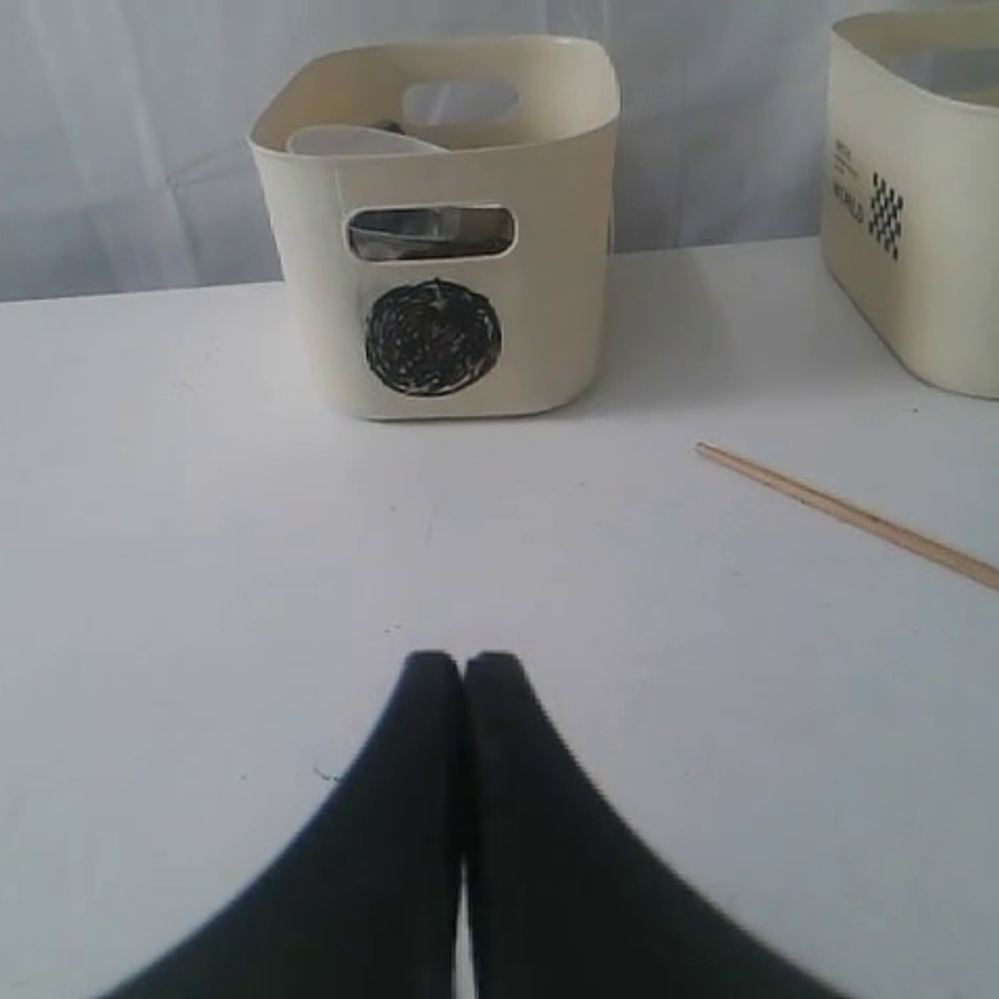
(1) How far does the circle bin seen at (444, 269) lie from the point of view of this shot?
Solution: 18.6 in
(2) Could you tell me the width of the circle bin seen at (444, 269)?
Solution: 6.1 in
